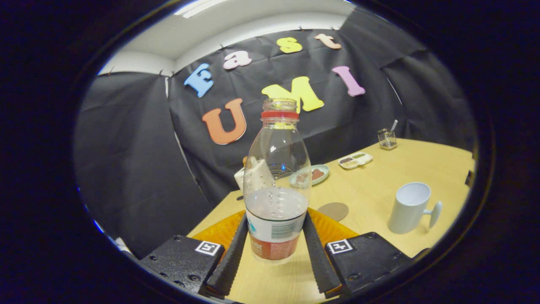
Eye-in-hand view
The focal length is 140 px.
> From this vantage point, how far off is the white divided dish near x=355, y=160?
58.4 centimetres
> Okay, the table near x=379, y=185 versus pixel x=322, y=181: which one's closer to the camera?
the table near x=379, y=185
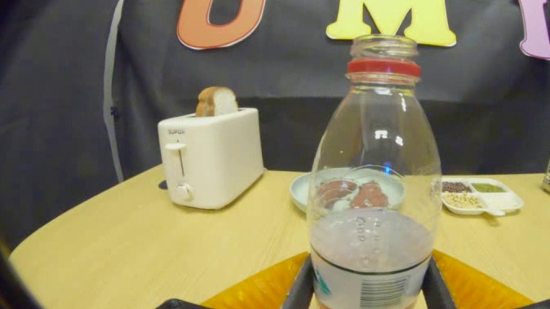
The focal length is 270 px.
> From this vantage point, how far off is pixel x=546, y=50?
41.5 centimetres
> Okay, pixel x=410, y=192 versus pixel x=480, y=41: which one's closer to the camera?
pixel x=410, y=192
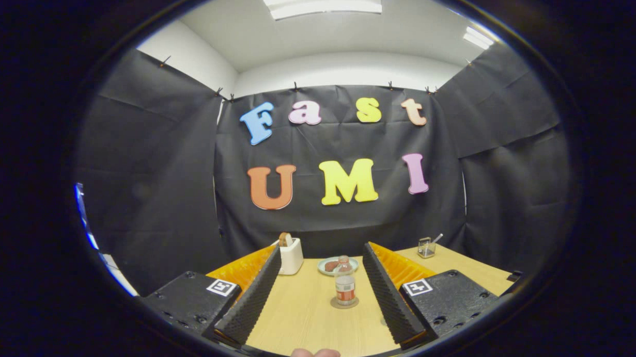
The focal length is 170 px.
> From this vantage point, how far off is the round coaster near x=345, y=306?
38.0 centimetres
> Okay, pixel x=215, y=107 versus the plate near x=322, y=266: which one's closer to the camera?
the plate near x=322, y=266
